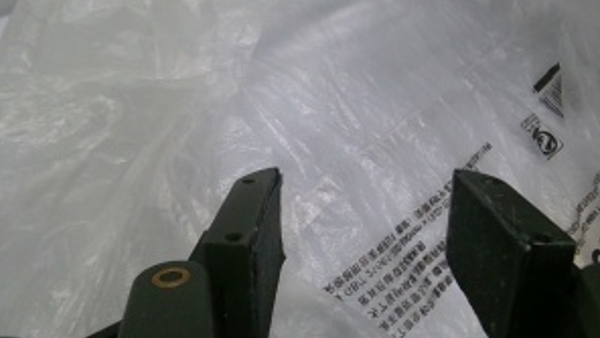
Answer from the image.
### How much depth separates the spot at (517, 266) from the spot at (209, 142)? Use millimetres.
80 mm.

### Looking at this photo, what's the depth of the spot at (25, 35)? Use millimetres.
148 mm.

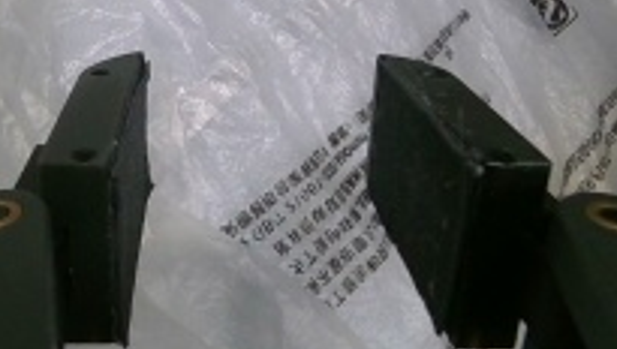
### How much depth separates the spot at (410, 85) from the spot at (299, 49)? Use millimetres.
68 mm.

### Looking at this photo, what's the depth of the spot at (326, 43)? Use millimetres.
168 mm.

